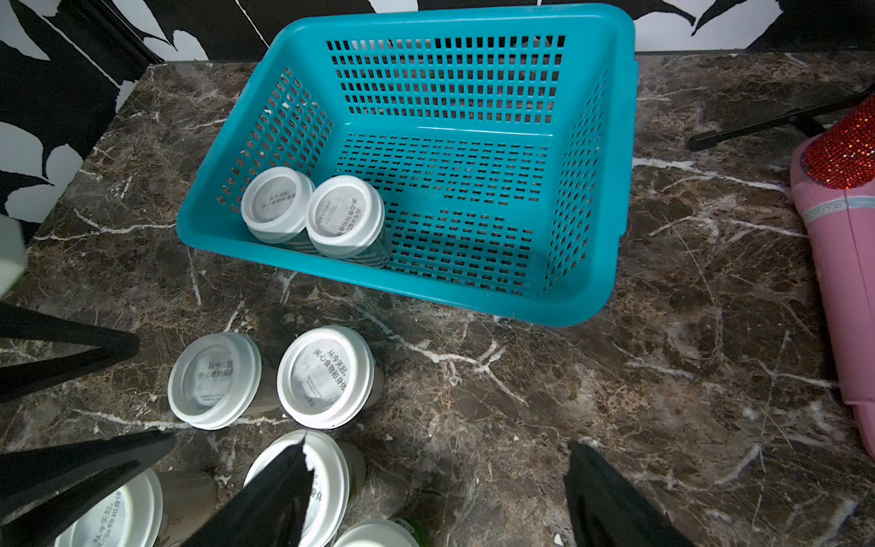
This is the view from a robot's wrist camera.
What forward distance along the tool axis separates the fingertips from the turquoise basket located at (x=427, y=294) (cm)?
Approx. 11.3 centimetres

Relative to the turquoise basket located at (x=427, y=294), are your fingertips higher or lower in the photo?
Lower

